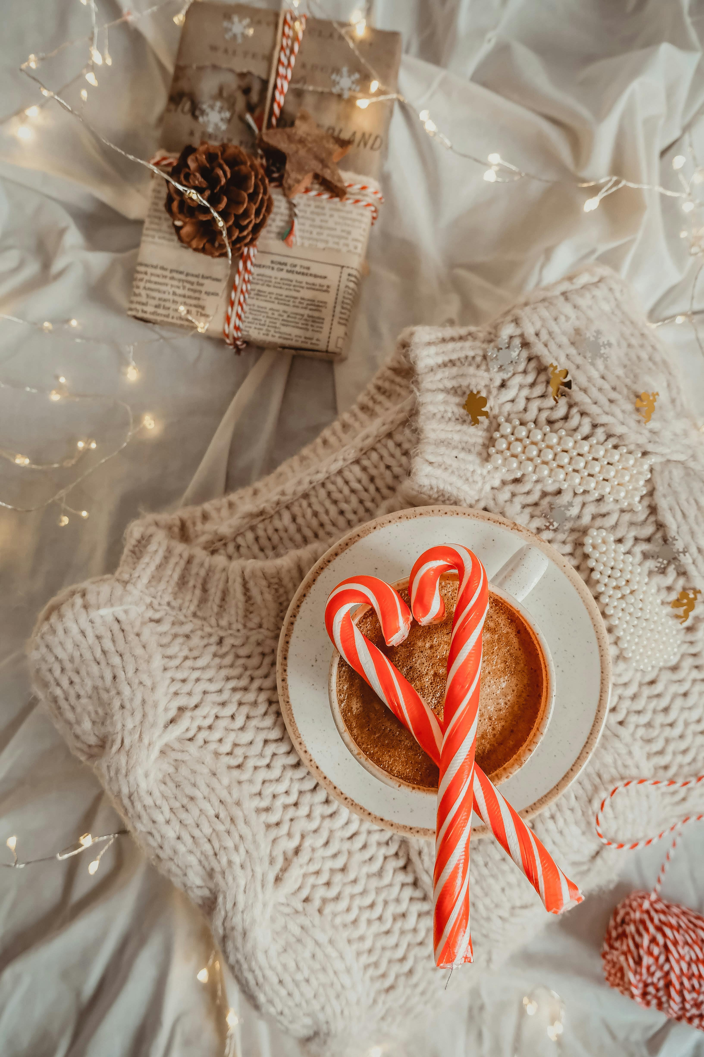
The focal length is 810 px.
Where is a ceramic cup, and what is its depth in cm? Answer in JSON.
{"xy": [512, 594], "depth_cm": 35.3}
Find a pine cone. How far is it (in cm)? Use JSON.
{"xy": [224, 196], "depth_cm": 46.0}
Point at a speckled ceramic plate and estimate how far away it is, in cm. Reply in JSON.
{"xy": [394, 563], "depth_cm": 36.4}
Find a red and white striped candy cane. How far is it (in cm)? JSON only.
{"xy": [453, 739], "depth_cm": 30.9}
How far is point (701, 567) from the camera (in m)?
0.393
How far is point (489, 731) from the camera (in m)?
0.348
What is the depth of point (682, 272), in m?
0.502
